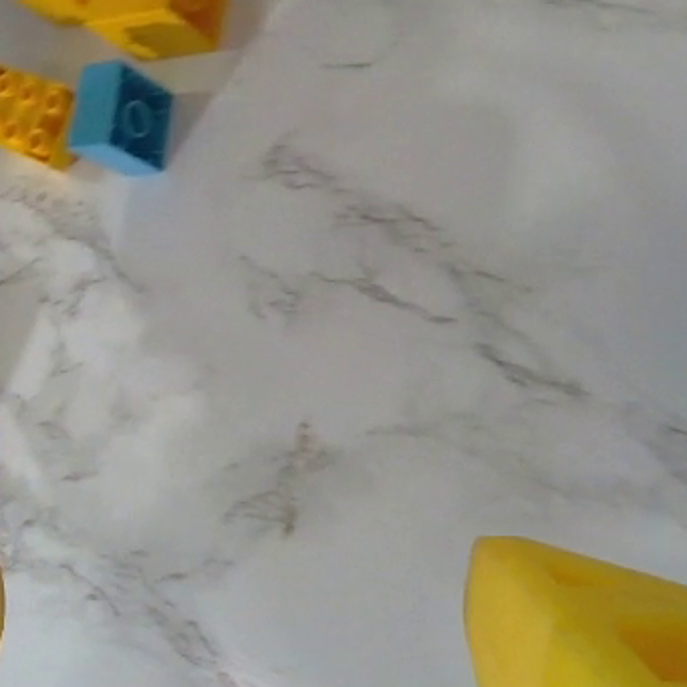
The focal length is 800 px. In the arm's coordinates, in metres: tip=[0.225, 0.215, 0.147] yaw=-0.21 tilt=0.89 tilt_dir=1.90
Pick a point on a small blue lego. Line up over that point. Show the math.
Small blue lego: at (125, 115)
Going straight down, the gripper lands at: (521, 543)
Error right in the picture ≈ -0.114 m
Error up in the picture ≈ 0.140 m
Picture right, in the arm's axes = (cos(yaw), sin(yaw)) = (cos(-0.21), sin(-0.21)) = (0.978, -0.208)
Picture up, in the arm's axes = (-sin(yaw), cos(yaw)) = (0.208, 0.978)
Move = error right × picture right + error up × picture up = -0.114 × (0.978, -0.208) + 0.140 × (0.208, 0.978) = (-0.082, 0.161) m
Target = tip + move = (0.225, 0.215) + (-0.082, 0.161) = (0.143, 0.376) m
Length of the move = √((-0.082)² + 0.161²) = 0.181 m
Lined up before moving (within 0.02 m)? 0.181 ≥ 0.02, so no
